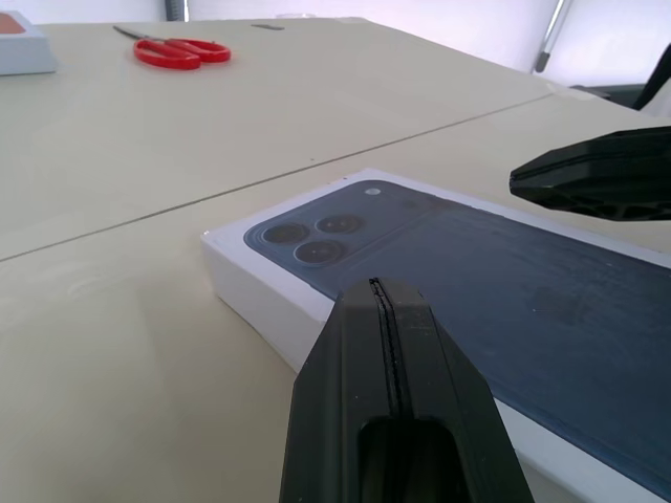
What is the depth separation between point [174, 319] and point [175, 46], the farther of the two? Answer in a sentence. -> I'd say 261 millimetres.
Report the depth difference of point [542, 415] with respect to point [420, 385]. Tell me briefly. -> Around 26 millimetres deeper.
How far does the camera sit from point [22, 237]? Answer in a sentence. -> Its depth is about 193 millimetres.
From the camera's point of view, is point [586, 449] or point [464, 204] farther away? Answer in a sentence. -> Point [464, 204] is farther.
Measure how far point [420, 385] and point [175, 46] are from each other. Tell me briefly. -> approx 468 millimetres
